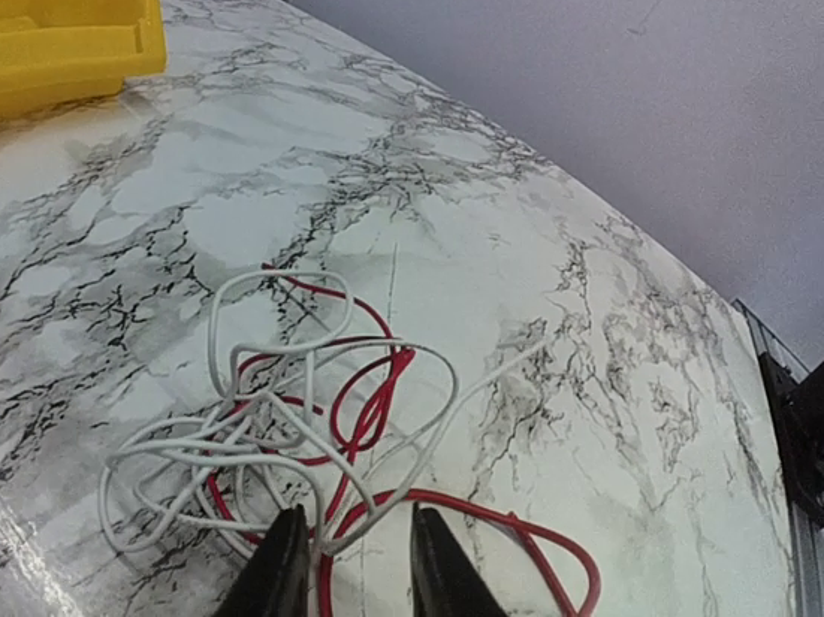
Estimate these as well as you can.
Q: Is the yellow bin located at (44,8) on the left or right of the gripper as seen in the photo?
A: Left
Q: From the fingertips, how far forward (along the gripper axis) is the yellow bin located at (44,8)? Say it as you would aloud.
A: Twenty-six centimetres
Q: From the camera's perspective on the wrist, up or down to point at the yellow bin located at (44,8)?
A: Up
